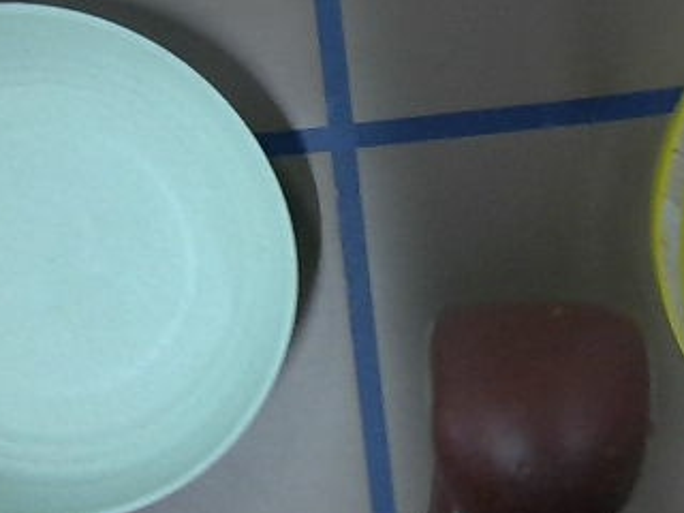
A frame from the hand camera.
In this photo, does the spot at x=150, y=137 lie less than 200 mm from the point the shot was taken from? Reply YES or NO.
NO
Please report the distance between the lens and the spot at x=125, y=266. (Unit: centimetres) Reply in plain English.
The spot at x=125, y=266 appears at a camera distance of 40.4 cm.
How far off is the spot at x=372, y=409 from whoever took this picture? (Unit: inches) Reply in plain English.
In camera coordinates, the spot at x=372, y=409 has a depth of 16.2 in.
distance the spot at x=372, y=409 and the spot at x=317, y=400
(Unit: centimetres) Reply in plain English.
The spot at x=372, y=409 and the spot at x=317, y=400 are 2.3 cm apart.
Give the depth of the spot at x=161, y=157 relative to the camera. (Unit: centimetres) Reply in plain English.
From the lens, the spot at x=161, y=157 is about 39.2 cm away.
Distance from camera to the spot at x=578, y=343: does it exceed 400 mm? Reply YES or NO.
NO
